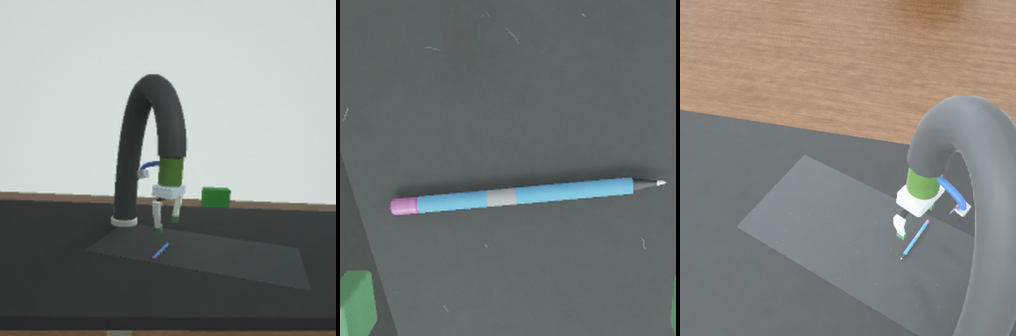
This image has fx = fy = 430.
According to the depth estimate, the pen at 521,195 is 0.20 meters from the camera.
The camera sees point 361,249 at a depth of 0.23 meters.
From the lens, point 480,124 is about 0.20 meters away.
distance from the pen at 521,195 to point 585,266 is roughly 0.05 meters
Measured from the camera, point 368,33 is 0.19 meters away.
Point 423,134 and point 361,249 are 0.07 meters apart.
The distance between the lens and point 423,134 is 0.20 meters.
